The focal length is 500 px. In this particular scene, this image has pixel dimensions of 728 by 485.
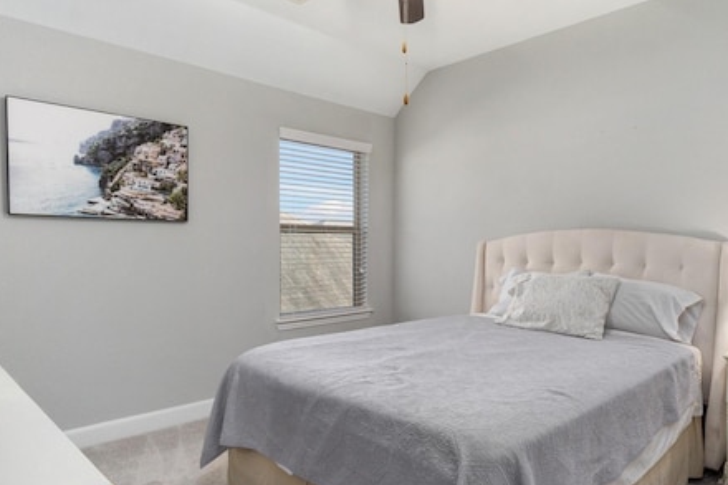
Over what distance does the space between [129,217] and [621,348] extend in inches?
113

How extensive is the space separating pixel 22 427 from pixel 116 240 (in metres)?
2.15

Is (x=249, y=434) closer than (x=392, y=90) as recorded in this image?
Yes

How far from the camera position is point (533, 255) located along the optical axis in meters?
3.47

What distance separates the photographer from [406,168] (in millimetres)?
4580

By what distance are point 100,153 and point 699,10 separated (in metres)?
3.60

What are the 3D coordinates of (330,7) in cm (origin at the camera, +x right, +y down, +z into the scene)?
(-21, -152, 321)

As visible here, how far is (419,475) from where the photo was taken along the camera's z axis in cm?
144

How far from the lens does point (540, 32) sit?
345 centimetres

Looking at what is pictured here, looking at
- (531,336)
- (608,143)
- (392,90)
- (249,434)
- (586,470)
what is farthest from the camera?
(392,90)

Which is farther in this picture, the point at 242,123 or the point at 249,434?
the point at 242,123

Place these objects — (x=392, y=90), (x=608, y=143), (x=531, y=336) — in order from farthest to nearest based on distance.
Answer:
1. (x=392, y=90)
2. (x=608, y=143)
3. (x=531, y=336)

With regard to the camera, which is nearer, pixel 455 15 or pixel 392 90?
pixel 455 15

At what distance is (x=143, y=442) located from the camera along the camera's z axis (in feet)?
10.4

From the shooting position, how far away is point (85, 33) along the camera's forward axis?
118 inches

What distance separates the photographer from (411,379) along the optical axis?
6.16ft

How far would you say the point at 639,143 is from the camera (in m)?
3.01

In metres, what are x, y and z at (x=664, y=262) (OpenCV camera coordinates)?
(1.77, 0.12, 2.81)

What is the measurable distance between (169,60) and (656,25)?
10.1 ft

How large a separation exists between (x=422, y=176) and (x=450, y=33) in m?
1.28

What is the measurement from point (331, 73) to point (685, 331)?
3.03m

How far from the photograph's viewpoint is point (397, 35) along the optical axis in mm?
3651

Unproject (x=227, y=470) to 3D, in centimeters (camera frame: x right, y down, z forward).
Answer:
(-65, 111, 261)
